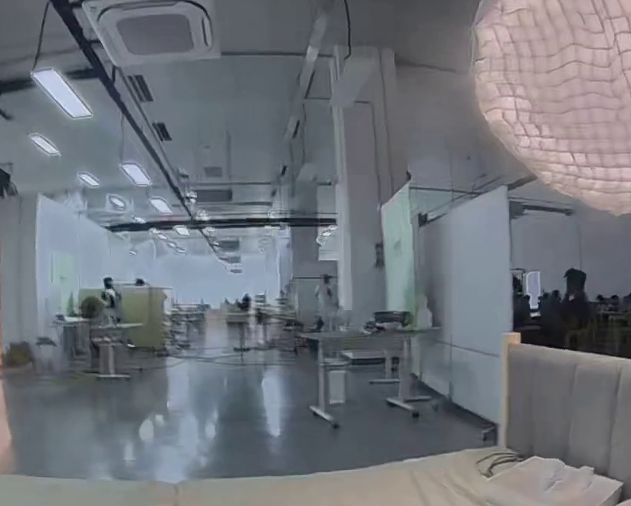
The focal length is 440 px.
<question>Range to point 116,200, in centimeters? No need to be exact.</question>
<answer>The camera is 728 centimeters from point 116,200.</answer>
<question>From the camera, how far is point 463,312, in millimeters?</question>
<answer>3612 millimeters or so.</answer>
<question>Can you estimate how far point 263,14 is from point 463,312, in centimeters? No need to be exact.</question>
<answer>~489 centimeters</answer>
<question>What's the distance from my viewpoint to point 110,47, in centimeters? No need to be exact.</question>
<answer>Depth: 330 centimeters.</answer>
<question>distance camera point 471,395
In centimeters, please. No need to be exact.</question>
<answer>About 337 centimeters from the camera.</answer>
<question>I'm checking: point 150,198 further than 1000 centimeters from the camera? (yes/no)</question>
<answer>no</answer>
